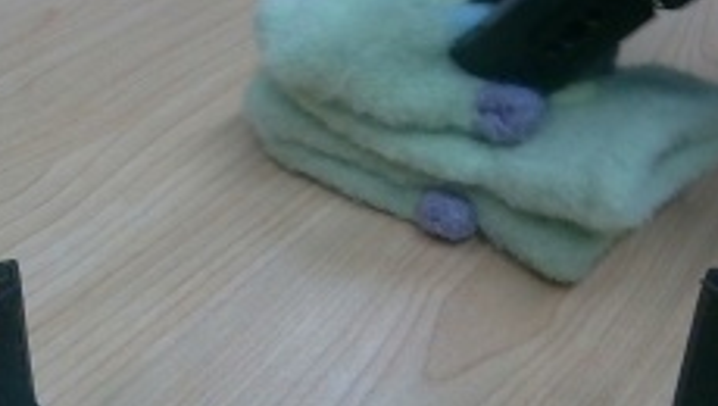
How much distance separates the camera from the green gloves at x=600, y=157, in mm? 156 millimeters
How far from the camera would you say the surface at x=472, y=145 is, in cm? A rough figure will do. 17 centimeters
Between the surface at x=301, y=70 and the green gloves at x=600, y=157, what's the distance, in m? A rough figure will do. 0.07 meters
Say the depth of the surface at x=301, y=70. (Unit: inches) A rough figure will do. 7 inches
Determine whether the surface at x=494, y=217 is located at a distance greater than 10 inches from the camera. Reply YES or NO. NO
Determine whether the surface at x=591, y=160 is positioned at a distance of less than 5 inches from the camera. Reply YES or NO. NO
